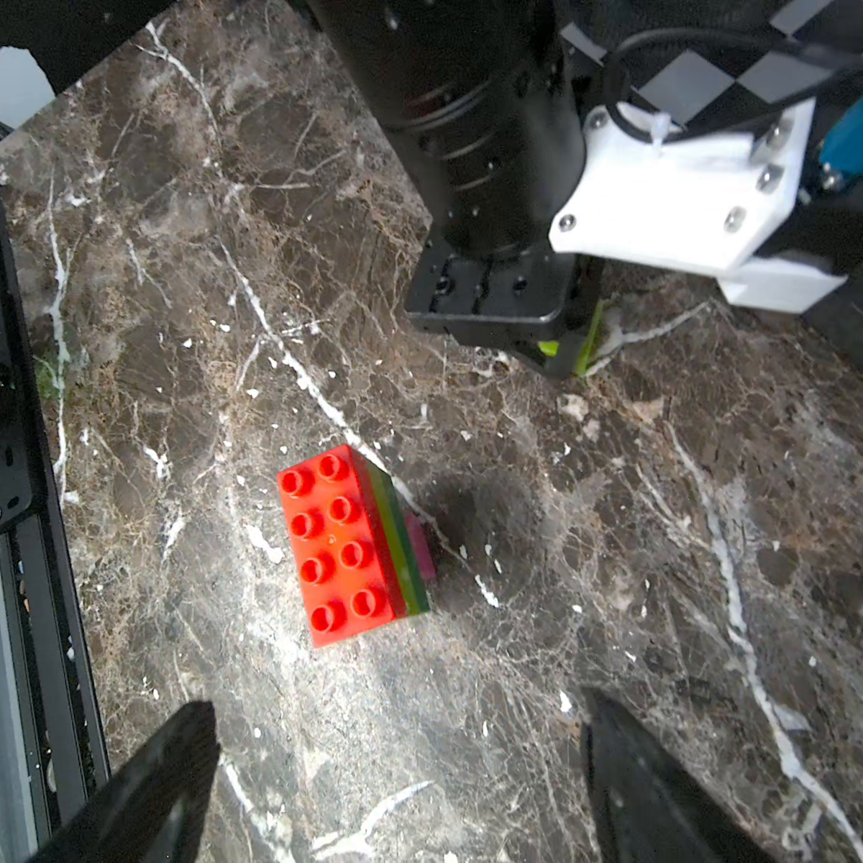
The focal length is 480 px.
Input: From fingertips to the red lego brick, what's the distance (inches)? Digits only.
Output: 3.2
